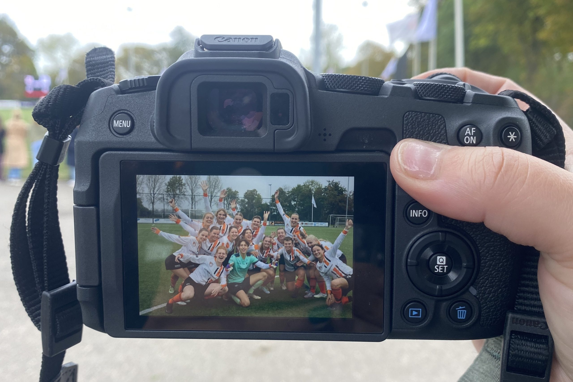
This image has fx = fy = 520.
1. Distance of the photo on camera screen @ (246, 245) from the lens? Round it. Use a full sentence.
The photo on camera screen @ (246, 245) is at a depth of 0.15 m.
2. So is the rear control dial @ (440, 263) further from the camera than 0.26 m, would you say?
Nope
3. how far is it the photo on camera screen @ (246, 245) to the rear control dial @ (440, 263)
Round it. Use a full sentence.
The photo on camera screen @ (246, 245) and the rear control dial @ (440, 263) sit about 0.06 m from each other.
